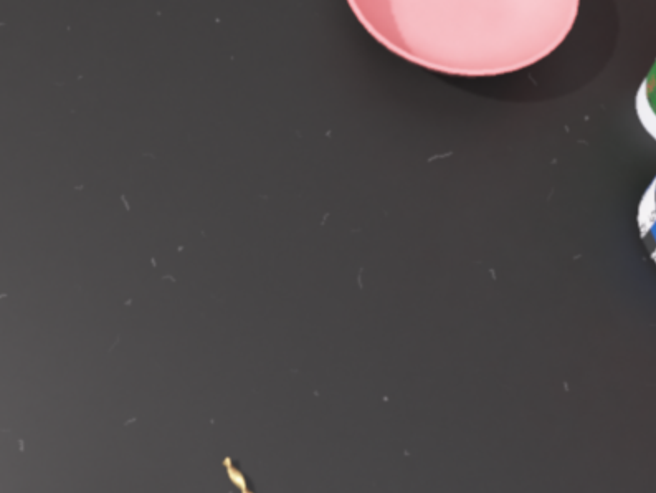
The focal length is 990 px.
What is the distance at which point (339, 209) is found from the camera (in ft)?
1.86

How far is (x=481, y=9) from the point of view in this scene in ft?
2.09

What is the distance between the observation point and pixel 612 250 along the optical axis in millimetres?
569

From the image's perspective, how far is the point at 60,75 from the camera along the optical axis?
594 millimetres

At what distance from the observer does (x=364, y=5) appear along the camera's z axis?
2.009 ft

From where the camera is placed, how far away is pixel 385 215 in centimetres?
56.8
